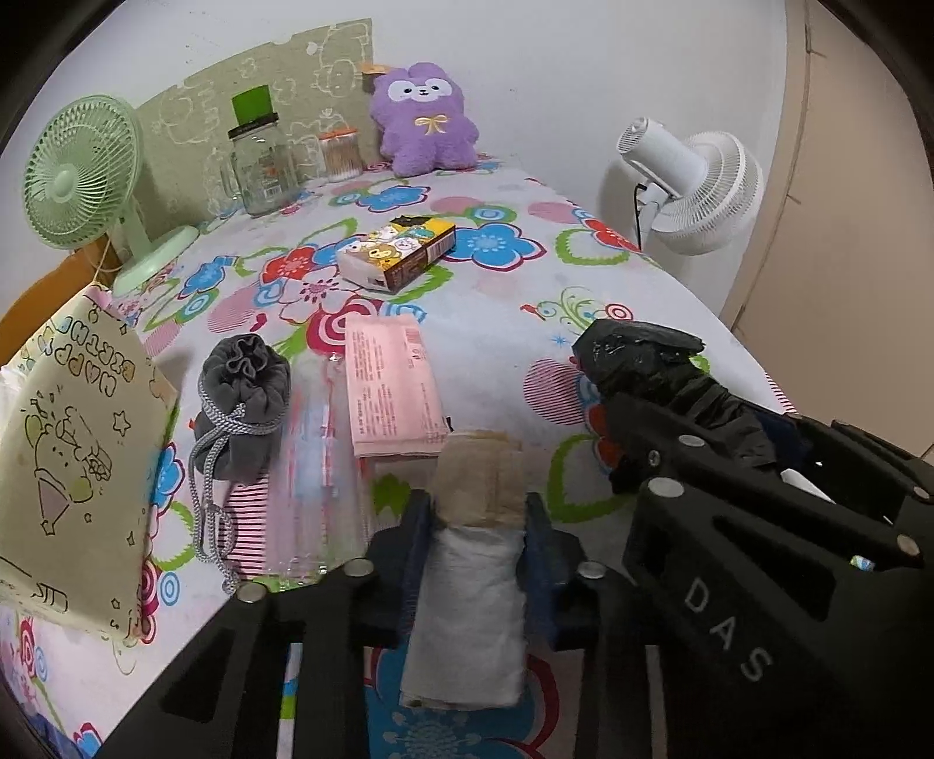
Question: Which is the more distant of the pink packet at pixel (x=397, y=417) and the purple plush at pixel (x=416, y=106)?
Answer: purple plush

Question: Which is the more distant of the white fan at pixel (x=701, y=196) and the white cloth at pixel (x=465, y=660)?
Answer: white fan

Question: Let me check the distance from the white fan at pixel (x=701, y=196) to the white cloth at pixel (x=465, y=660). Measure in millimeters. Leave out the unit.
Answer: 698

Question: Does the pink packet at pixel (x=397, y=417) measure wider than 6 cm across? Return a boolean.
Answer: false

